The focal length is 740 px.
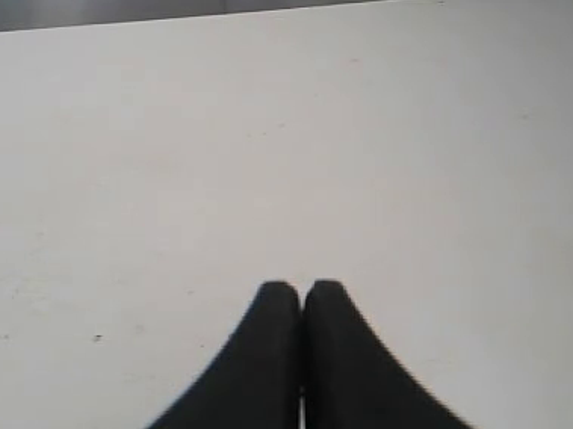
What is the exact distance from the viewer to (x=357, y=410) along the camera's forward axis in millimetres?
79

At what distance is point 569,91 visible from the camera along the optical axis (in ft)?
1.67

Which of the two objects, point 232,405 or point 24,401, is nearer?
point 232,405

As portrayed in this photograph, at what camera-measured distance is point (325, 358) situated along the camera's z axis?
0.303ft

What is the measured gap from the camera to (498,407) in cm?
31.9

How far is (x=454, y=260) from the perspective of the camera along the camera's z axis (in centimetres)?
38.8

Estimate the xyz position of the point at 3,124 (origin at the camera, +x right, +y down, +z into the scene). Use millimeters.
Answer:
(-198, -63, 522)

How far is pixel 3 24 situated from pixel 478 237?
0.61 m

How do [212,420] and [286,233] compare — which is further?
[286,233]

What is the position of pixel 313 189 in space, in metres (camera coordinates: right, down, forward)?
(0.016, -0.015, 0.442)

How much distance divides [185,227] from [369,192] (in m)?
0.11

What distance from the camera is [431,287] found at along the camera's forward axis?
374 mm

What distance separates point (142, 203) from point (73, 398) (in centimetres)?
13.8

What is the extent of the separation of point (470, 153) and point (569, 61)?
0.14 metres

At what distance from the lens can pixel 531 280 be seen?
374mm

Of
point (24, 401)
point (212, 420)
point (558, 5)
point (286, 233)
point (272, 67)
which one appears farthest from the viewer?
point (558, 5)

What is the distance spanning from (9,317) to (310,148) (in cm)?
20.5

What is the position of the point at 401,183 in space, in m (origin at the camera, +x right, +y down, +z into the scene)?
(0.068, -0.018, 0.442)

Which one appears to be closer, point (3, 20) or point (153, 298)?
point (153, 298)

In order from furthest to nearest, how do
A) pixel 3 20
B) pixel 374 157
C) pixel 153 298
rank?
pixel 3 20 → pixel 374 157 → pixel 153 298

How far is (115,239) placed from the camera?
41.9cm

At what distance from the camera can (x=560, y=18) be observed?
23.35 inches

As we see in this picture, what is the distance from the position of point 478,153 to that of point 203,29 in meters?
0.28
